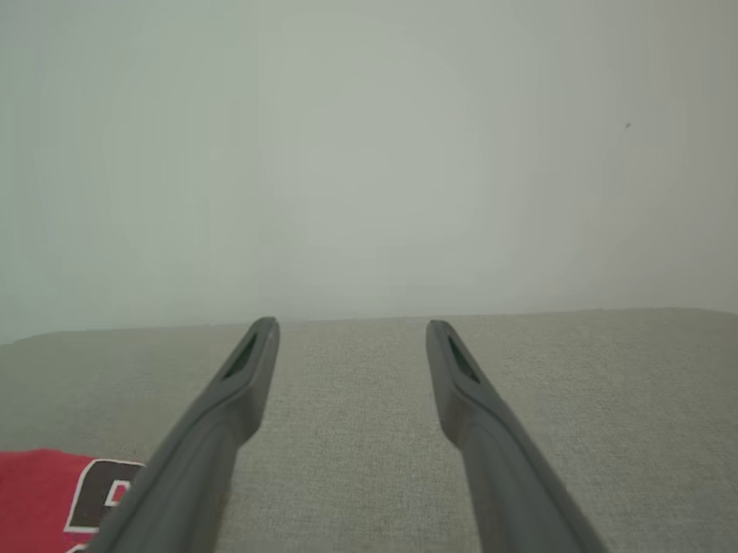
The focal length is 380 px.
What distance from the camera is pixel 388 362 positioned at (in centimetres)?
36.2

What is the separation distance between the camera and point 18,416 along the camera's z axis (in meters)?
0.331

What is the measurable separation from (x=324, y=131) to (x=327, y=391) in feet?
1.293

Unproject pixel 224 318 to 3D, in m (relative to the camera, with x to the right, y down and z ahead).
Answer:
(-0.271, 0.079, 0.700)

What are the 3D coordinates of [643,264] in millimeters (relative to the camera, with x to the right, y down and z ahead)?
(410, -18, 570)

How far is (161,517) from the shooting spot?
0.056 metres

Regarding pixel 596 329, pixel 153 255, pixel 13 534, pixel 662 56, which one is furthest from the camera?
pixel 153 255

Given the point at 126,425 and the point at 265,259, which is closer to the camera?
the point at 126,425

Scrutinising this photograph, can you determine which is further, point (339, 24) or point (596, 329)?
point (339, 24)

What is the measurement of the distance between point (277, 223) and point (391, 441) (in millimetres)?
441

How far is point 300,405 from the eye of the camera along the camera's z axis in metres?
0.309

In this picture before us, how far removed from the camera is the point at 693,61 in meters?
0.469

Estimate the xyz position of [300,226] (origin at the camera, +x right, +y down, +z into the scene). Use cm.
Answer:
(-11.3, -8.2, 61.8)

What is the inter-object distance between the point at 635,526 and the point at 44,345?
67.1cm

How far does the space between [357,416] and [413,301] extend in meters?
0.365

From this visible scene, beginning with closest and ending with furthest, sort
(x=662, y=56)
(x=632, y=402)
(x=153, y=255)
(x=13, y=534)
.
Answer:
(x=13, y=534), (x=632, y=402), (x=662, y=56), (x=153, y=255)

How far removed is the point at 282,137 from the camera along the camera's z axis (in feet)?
1.870

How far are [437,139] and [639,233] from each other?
325mm

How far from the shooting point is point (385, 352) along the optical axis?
1.248ft

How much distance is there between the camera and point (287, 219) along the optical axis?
2.019 ft

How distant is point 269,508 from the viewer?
0.738ft

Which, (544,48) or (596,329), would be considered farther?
(544,48)

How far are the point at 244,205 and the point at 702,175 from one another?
670 mm
